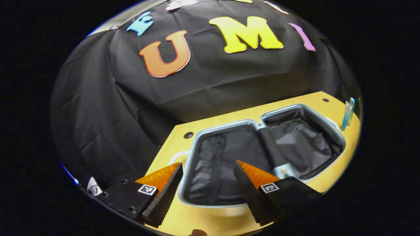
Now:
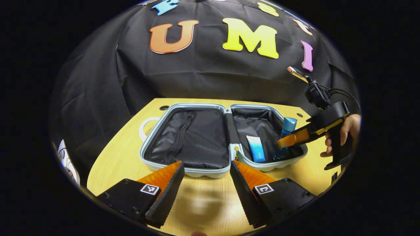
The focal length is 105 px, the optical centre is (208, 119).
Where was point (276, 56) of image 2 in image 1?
[281, 46]
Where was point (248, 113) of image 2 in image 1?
[281, 118]
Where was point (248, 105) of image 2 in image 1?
[277, 110]
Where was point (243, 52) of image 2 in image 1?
[248, 51]
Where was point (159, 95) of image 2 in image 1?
[179, 121]
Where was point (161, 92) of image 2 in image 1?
[180, 118]
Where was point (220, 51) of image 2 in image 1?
[225, 56]
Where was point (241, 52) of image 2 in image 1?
[247, 51]
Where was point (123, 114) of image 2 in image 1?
[149, 147]
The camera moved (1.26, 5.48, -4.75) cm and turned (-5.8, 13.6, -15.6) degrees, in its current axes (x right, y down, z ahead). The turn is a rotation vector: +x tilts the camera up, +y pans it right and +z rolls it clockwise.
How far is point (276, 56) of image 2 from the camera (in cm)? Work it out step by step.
Same point in image 1: (281, 46)
Lens distortion: too large to triangulate
Depth by eye ≈ 41.9 cm
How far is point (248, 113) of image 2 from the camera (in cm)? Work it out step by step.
Same point in image 1: (281, 118)
Lens distortion: too large to triangulate
Depth by eye ≈ 43.5 cm
